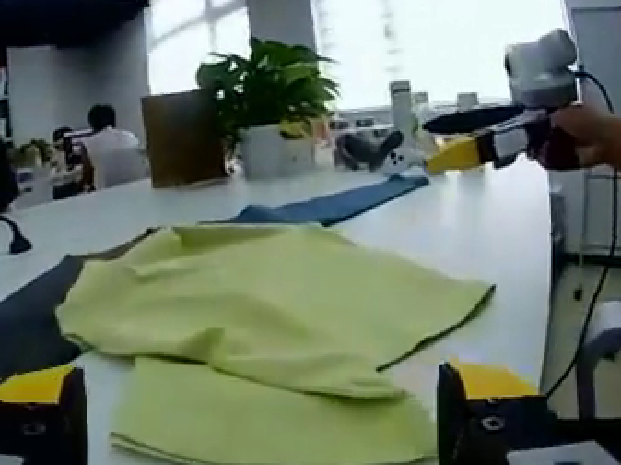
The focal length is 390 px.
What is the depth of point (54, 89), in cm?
460.8
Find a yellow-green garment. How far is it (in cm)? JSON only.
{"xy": [262, 331], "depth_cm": 21.4}
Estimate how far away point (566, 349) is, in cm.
107.1
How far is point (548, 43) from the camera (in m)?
0.273
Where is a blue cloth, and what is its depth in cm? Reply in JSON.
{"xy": [328, 211], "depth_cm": 52.9}
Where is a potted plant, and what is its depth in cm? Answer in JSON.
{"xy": [271, 93], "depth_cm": 92.9}
